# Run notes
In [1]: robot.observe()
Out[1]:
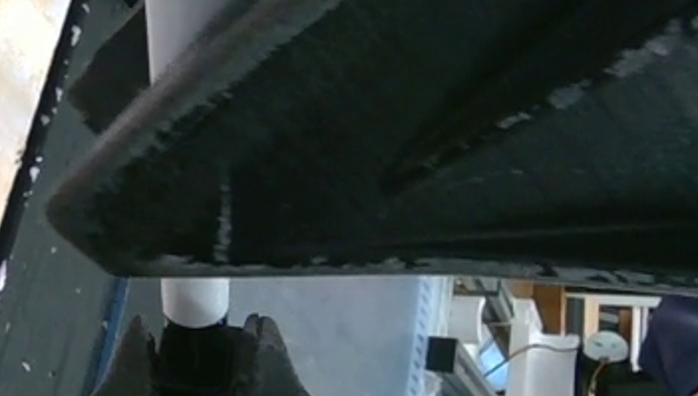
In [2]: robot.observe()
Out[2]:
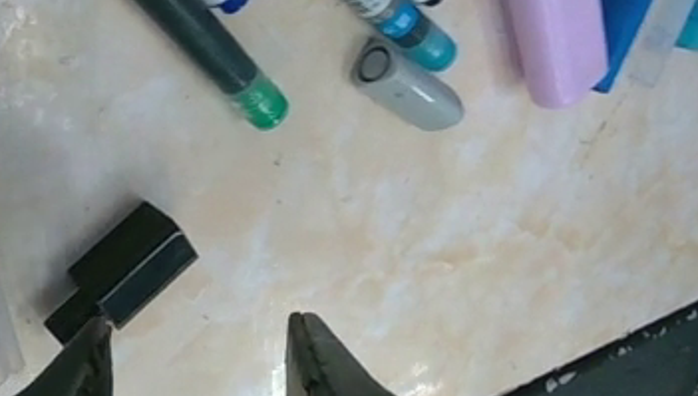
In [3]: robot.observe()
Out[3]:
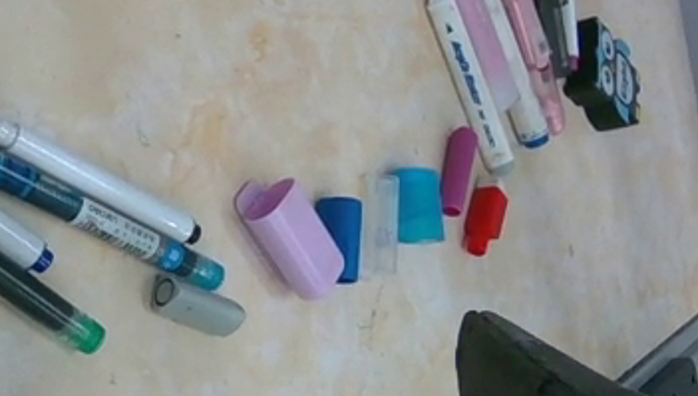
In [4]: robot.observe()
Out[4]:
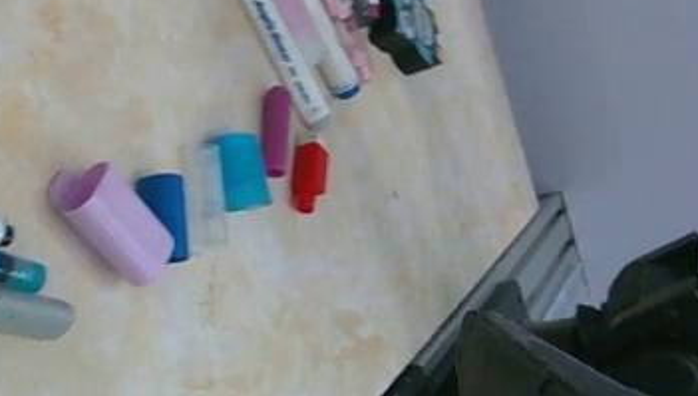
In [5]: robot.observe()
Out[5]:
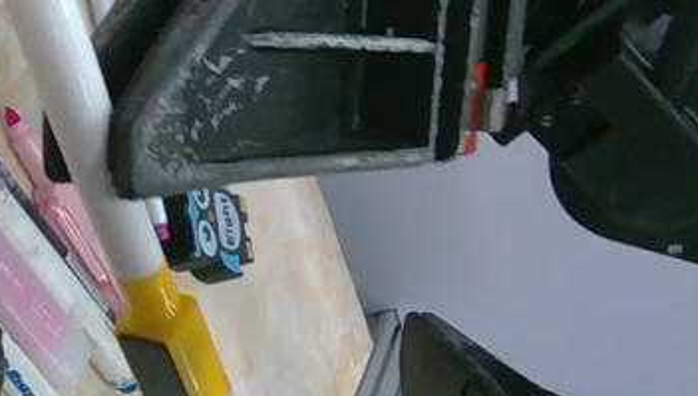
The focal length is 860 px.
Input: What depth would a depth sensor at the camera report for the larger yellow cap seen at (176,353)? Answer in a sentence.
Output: In camera coordinates, the larger yellow cap seen at (176,353) has a depth of 14.4 centimeters.
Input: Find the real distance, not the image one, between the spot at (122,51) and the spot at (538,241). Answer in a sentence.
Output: The spot at (538,241) lies at a distance from the spot at (122,51) of about 58.9 centimeters.
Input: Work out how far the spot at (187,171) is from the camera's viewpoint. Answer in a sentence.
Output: The camera is separated from the spot at (187,171) by 13.4 centimeters.
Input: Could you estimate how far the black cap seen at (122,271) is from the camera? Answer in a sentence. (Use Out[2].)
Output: Looking through the camera, the black cap seen at (122,271) is about 16.7 centimeters away.
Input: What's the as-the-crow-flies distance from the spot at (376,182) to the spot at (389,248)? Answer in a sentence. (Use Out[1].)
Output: The spot at (376,182) and the spot at (389,248) are 0.9 centimeters apart.
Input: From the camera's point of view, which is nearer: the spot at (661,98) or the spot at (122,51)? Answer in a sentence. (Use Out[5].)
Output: In the depth comparison of the spot at (661,98) and the spot at (122,51), the closer one is the spot at (122,51).
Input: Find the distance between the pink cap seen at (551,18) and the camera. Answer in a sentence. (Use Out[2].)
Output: The range from the camera to the pink cap seen at (551,18) is 22.4 centimeters.
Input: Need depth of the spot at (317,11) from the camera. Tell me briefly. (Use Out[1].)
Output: The spot at (317,11) sits 7.5 centimeters from the camera.
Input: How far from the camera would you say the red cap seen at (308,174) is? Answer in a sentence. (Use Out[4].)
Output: The z-distance from the camera to the red cap seen at (308,174) is 40.3 centimeters.
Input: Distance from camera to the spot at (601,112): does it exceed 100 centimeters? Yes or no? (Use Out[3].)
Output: No
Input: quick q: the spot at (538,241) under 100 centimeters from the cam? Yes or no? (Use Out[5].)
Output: Yes
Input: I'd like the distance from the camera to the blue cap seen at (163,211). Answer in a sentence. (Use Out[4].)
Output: Measured from the camera, the blue cap seen at (163,211) is 30.0 centimeters away.
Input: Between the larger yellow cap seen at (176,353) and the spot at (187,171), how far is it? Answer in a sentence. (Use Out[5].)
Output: The larger yellow cap seen at (176,353) lies at a distance from the spot at (187,171) of about 3.2 centimeters.
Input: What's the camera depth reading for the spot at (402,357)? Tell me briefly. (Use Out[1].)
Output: The spot at (402,357) sits 67.6 centimeters from the camera.
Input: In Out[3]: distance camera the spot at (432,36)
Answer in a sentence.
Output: Looking through the camera, the spot at (432,36) is about 42.0 centimeters away.
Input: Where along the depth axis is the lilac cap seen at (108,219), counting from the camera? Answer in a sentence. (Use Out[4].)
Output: From the lens, the lilac cap seen at (108,219) is about 26.6 centimeters away.
